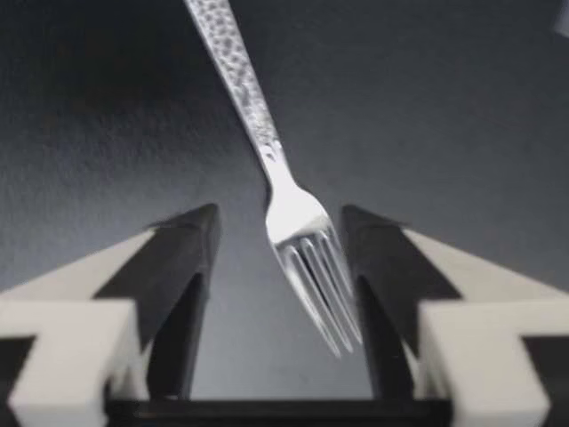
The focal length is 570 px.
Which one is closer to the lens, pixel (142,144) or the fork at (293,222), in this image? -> Pixel (142,144) is in front.
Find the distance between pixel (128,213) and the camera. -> It's 0.207 m away.
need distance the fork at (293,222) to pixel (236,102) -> My estimate is 0.054 m.
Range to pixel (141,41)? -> It's roughly 0.187 m from the lens.
